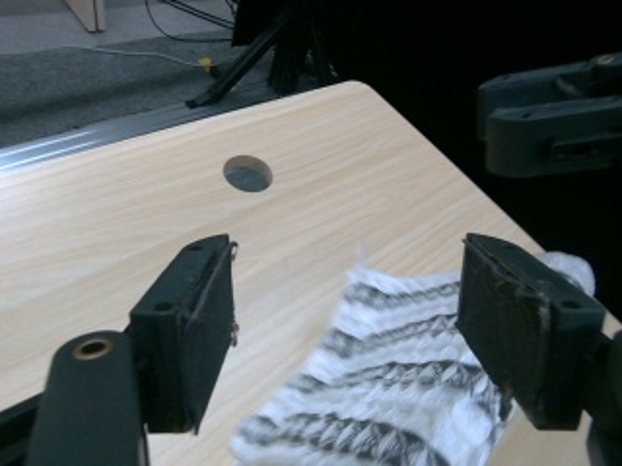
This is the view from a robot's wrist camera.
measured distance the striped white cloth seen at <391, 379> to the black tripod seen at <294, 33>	49.3 in.
